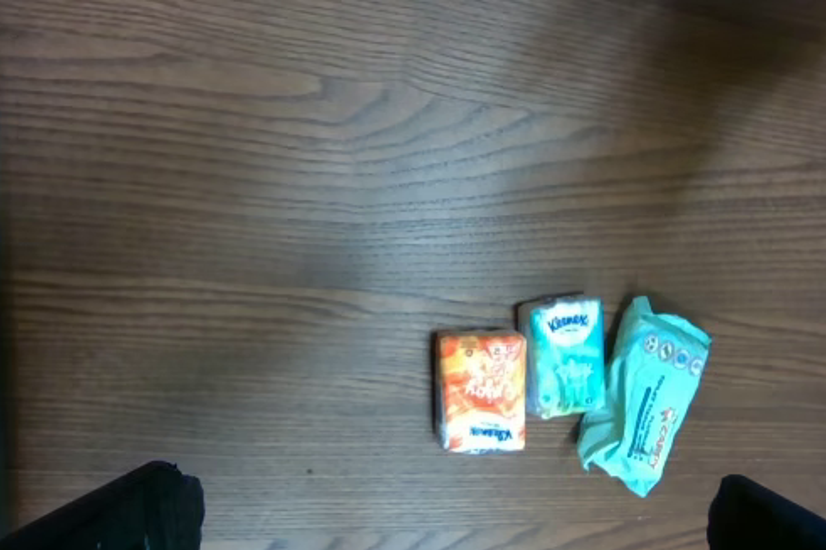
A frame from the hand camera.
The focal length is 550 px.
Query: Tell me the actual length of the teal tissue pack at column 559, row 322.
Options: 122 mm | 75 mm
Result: 75 mm
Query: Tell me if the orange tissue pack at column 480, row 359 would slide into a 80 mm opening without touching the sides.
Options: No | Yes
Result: Yes
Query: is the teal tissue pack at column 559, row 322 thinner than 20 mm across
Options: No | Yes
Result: No
